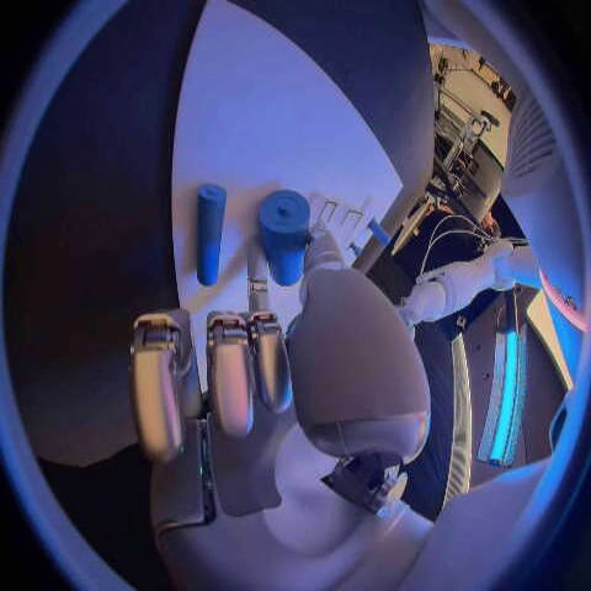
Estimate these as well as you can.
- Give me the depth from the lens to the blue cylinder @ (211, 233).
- 7.6 cm
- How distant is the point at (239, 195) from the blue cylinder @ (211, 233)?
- 2.8 cm
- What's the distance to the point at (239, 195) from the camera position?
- 9.0 cm
